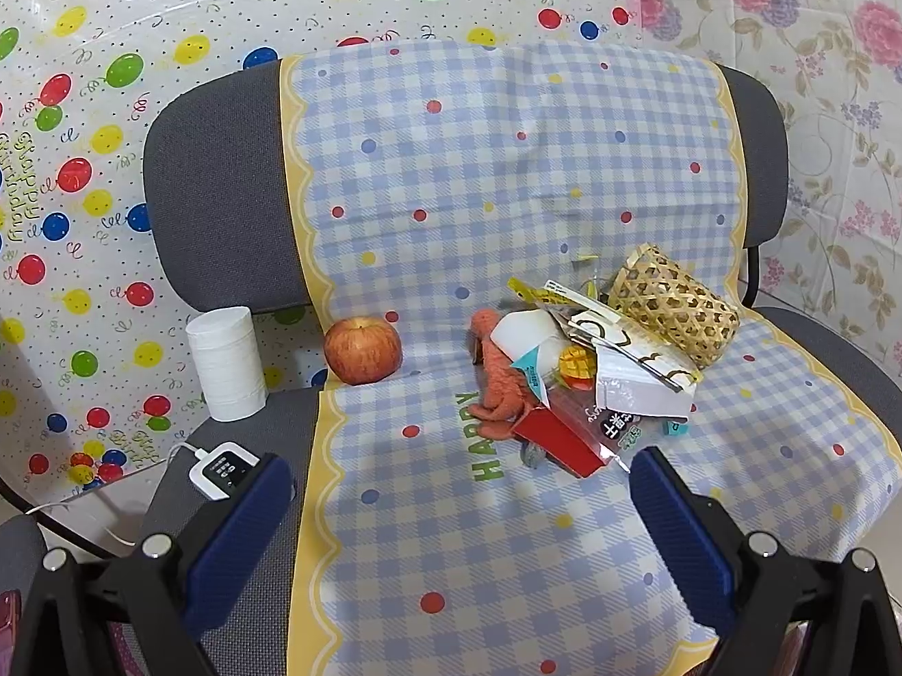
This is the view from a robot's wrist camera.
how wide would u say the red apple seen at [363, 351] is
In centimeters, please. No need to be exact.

8 centimeters.

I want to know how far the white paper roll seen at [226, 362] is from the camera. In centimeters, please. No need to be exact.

37 centimeters.

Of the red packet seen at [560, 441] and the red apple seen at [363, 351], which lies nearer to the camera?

The red packet.

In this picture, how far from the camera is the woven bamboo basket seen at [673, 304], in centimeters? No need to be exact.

39 centimeters.

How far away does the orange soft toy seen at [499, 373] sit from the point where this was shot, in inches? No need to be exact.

14 inches.

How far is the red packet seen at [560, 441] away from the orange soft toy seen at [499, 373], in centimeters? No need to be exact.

8 centimeters.

